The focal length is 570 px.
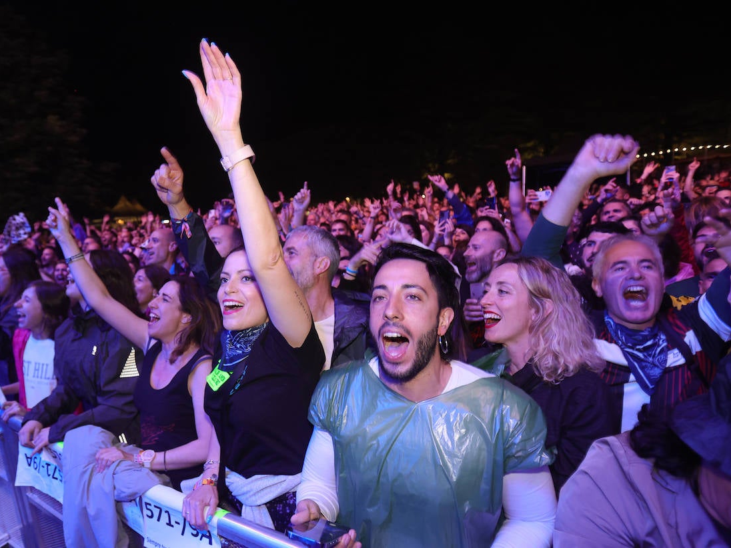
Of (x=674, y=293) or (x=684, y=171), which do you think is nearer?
(x=674, y=293)

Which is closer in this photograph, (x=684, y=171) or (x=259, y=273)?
(x=259, y=273)

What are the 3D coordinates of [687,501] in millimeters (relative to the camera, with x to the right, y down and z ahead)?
(658, 465, 1213)

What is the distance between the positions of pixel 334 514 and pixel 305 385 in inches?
16.7

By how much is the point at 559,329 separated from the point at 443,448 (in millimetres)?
821

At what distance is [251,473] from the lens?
2005 mm

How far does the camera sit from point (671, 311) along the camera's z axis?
7.85 feet

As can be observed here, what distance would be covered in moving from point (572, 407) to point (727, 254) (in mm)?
668

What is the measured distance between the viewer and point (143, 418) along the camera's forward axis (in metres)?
2.58

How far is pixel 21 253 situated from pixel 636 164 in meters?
25.0

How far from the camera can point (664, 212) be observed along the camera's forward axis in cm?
395

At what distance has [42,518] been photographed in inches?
116

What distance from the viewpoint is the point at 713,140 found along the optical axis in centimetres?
2648

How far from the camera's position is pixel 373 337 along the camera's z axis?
188 cm

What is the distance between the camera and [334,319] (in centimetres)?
281

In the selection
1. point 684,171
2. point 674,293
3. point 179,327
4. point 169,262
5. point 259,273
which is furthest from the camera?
point 684,171

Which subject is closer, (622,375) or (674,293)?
(622,375)

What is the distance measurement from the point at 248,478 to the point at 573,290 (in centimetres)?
147

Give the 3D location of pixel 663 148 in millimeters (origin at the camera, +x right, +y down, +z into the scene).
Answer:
(13566, -5749, 27034)

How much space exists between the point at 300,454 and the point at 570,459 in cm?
91

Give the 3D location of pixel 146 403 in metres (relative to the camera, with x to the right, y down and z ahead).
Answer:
(-1.00, 0.59, 2.55)

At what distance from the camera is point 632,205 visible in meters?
8.03

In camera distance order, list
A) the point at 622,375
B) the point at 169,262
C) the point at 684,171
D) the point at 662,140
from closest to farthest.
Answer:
the point at 622,375, the point at 169,262, the point at 684,171, the point at 662,140
